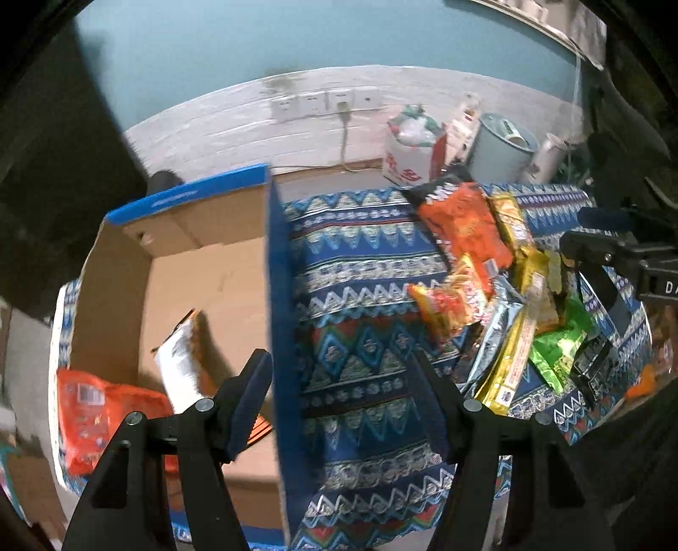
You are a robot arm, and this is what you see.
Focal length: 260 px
farther item, point (156, 263) vs point (426, 459)	point (156, 263)
real distance point (456, 214) to point (340, 215) (cm)	14
measured depth of point (283, 101) (cm)	63
distance from camera to point (456, 214) (cm)	25
point (321, 101) z-depth (cm)	65
further back: point (340, 215) or point (416, 472)	point (340, 215)
distance between point (321, 101) and point (283, 101) (cm)	12
